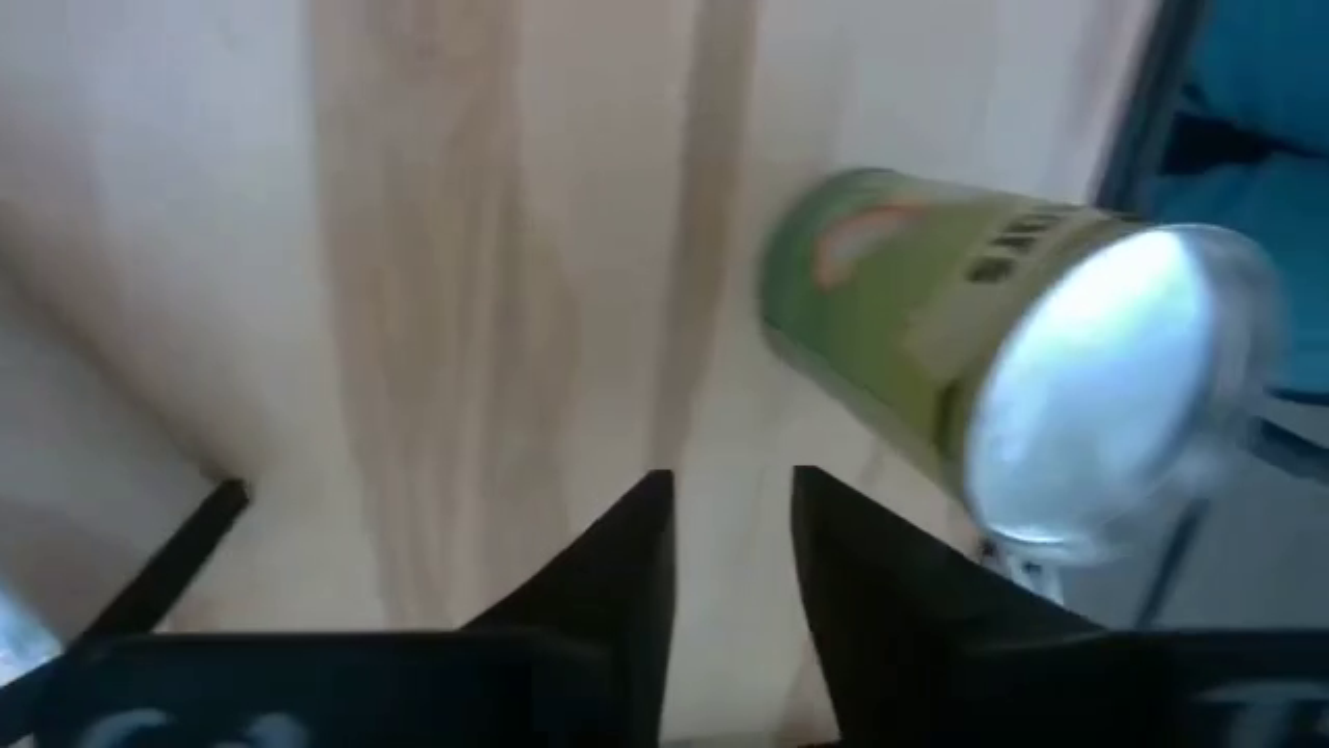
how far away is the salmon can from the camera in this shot The salmon can sits about 12.2 centimeters away.
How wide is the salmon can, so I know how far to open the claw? About 6.9 centimeters across.
